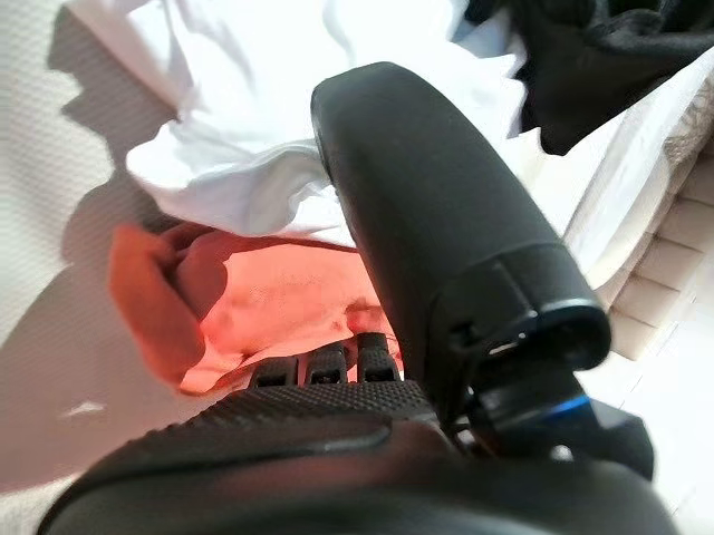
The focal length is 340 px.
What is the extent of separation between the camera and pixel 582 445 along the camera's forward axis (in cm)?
5.3

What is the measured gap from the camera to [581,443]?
5.3 cm

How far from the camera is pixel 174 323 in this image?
5.77 inches

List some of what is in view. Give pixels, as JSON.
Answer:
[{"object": "orange garment", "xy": [269, 302]}]
